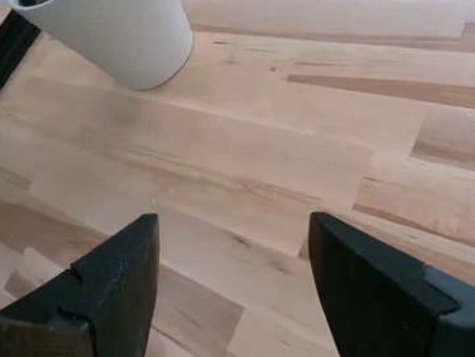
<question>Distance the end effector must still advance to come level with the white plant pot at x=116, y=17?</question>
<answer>26.8 centimetres.</answer>
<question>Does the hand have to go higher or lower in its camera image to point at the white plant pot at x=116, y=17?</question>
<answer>Up.</answer>
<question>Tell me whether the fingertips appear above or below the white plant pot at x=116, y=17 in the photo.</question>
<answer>Below.</answer>
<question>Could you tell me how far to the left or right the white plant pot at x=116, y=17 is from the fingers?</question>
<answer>Left 7.7 centimetres.</answer>
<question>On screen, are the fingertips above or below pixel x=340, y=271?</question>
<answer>Above.</answer>
